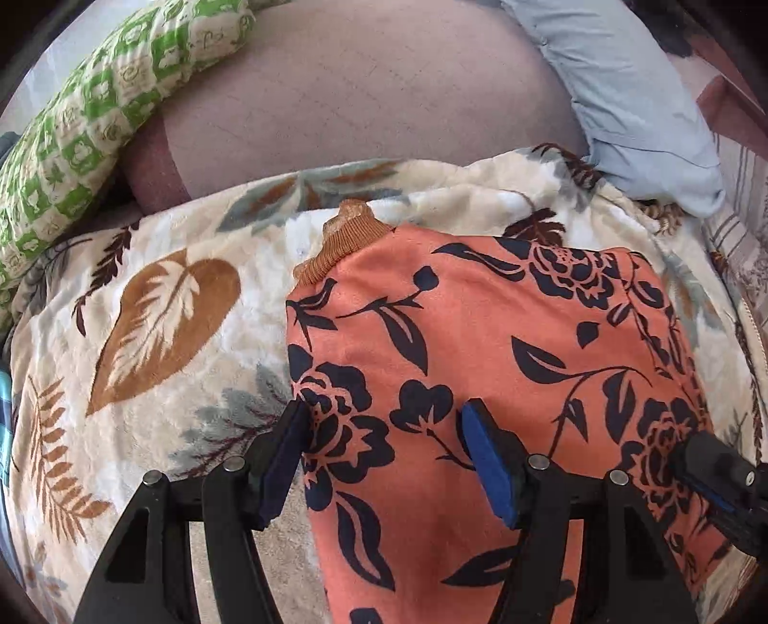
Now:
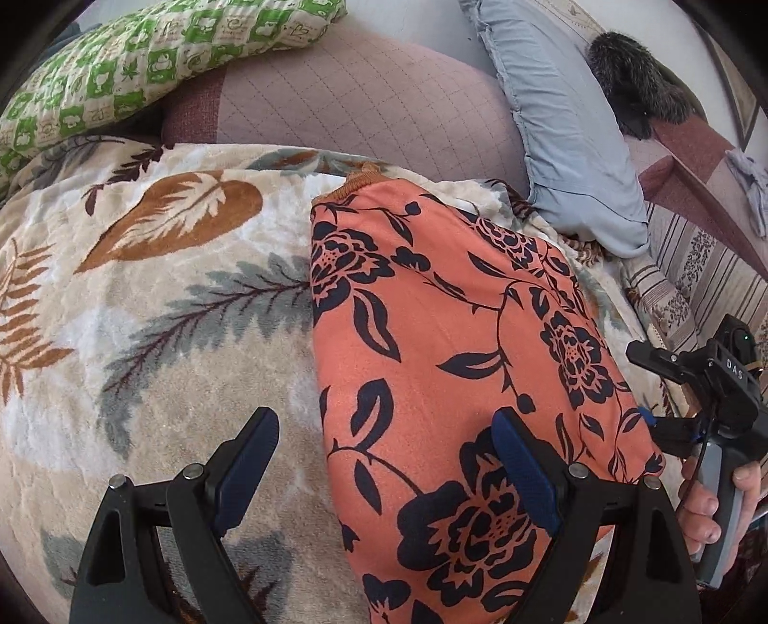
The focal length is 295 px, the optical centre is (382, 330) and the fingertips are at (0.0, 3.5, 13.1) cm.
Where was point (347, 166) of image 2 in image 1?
[340, 184]
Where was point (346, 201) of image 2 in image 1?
[323, 293]
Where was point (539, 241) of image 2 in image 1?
[620, 256]
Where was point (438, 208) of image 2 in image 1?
[465, 266]
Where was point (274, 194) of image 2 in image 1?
[251, 263]
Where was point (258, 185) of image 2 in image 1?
[228, 258]
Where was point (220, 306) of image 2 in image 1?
[216, 458]
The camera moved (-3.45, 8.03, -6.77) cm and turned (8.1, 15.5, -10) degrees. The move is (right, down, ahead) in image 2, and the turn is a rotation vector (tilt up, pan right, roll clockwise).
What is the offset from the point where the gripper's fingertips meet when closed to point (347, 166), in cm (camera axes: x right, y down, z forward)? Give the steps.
In image 1: (340, 184)
Lens distortion: large, but it has little effect on this depth
With the camera's turn undone = (340, 184) rotated by (-8.1, -15.5, 10) degrees = (282, 213)
Disparity in x = 282 - 347 = -65 px
Pixels from centre = 282 - 382 = -100 px
Depth = (focal length * move right - pixels from centre * move ahead) / disparity = (295 * (-3.45) - (-100) * (-6.77)) / (-65) = (-1017.75 - 677) / (-65) = -1694.75 / (-65) = 26.1 cm
Right of the camera: about -3.5 cm
Down from the camera: about -16.3 cm
Offset = (right, down, depth) - fingertips = (-3.5, -16.3, 26.1) - (0.0, 3.5, 13.1) = (-3.5, -19.8, 13.0) cm
Between the fingers? no
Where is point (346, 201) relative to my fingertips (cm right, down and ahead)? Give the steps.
In image 1: (323, 293)
Lens distortion: too large to triangulate
Estimated depth: about 19.0 cm
Right of the camera: about -2.5 cm
Down from the camera: about -9.0 cm
Offset = (right, down, depth) - fingertips = (-2.5, -9.0, 19.0) - (0.0, 3.5, 13.1) = (-2.5, -12.5, 5.9) cm
Between the fingers? no
